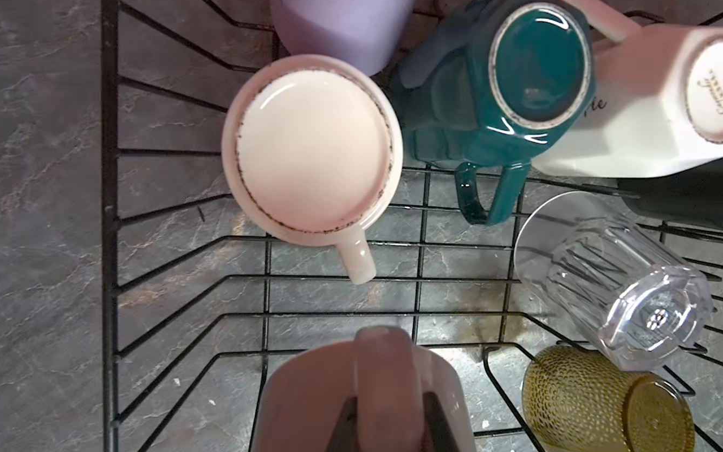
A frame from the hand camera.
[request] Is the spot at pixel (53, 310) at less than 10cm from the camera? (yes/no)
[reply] no
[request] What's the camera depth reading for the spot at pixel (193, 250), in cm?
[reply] 27.0cm
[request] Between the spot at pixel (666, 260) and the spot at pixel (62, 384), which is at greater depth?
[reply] the spot at pixel (62, 384)
